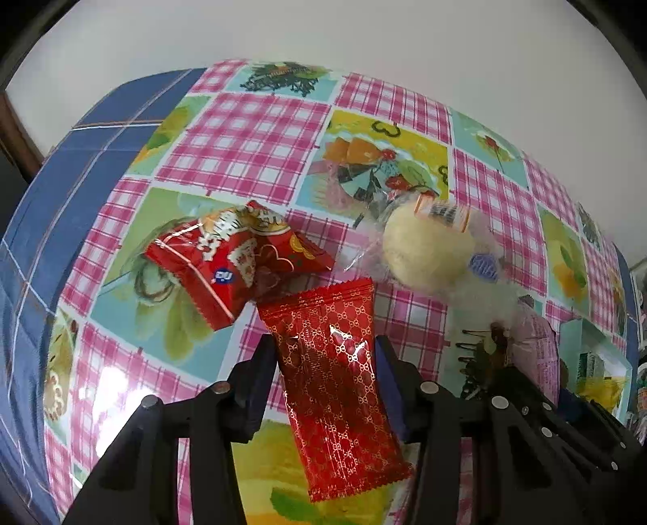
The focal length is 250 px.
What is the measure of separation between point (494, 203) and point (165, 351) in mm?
285

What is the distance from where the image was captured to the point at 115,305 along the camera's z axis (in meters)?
0.13

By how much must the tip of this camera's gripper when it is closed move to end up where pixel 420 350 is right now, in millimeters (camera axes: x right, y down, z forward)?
(61, 10, 10)

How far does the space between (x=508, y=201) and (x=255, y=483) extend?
309 mm

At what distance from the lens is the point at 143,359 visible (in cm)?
11.8

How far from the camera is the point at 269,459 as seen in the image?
10.9 centimetres

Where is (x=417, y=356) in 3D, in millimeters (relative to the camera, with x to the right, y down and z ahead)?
(58, 49, 139)

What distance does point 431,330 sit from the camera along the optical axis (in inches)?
5.73

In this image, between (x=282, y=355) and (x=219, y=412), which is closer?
(x=219, y=412)

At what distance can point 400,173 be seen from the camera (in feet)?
0.59

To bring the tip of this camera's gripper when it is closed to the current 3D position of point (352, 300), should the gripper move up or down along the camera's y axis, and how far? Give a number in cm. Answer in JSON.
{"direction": "up", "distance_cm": 2.3}

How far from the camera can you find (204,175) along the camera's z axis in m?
0.16

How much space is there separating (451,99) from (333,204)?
0.23m

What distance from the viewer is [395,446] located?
0.09m

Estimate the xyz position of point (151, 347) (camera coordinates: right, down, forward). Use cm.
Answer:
(-10.5, 4.3, 12.2)

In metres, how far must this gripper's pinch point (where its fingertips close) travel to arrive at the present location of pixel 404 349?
0.05

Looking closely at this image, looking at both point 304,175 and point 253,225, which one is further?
point 304,175

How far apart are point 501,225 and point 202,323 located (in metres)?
0.25

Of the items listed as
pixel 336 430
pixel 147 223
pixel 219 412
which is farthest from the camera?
pixel 147 223

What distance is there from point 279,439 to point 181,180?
0.635ft

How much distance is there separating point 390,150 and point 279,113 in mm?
106

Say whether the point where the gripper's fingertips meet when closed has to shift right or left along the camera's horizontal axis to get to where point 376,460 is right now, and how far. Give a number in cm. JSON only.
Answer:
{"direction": "right", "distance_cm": 2.5}

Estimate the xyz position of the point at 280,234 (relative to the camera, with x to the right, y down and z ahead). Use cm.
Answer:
(-2.1, -2.1, 12.2)

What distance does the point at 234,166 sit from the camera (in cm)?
16.8

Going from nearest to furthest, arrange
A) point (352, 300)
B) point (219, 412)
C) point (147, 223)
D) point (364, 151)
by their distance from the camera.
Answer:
point (219, 412) < point (352, 300) < point (147, 223) < point (364, 151)

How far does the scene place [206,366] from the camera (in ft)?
0.41
